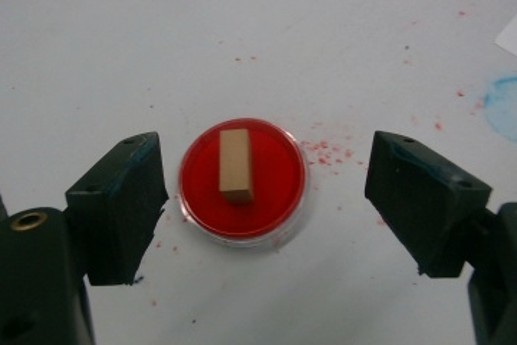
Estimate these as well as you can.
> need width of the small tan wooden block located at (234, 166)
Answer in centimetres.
approximately 1.7 cm
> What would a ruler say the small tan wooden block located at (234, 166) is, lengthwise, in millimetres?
approximately 40 mm
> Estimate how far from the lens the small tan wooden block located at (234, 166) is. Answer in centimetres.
approximately 16.2 cm
